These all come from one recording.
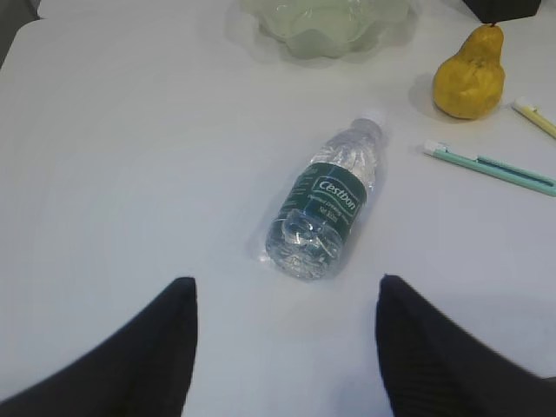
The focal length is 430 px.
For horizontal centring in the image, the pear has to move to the left.
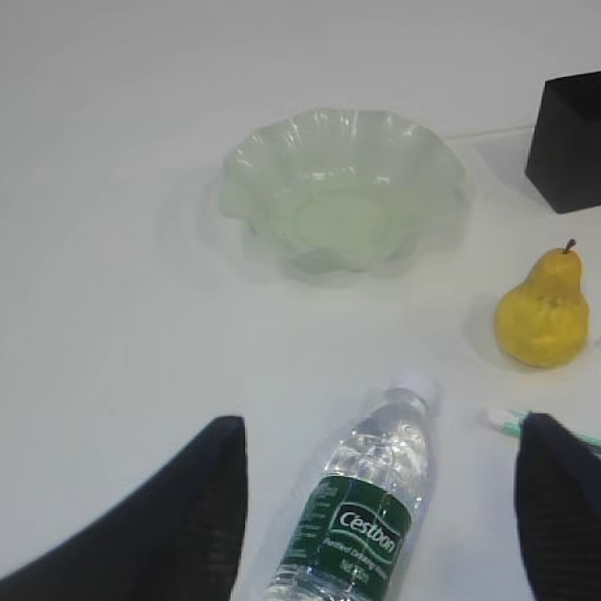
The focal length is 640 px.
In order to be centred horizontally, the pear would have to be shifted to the left.
